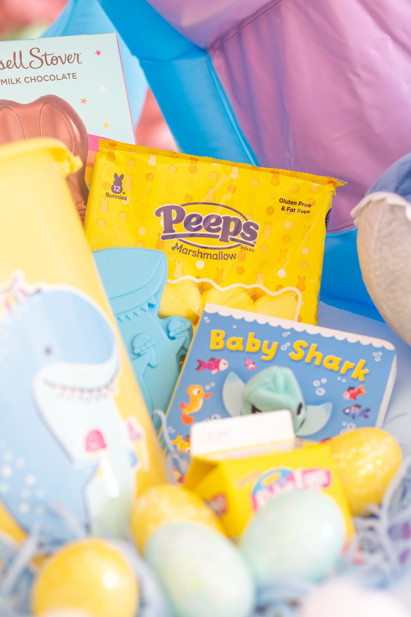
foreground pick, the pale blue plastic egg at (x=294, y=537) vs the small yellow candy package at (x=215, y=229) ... the pale blue plastic egg
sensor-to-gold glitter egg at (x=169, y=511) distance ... 11 in
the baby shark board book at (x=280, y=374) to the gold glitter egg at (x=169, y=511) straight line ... 5 in
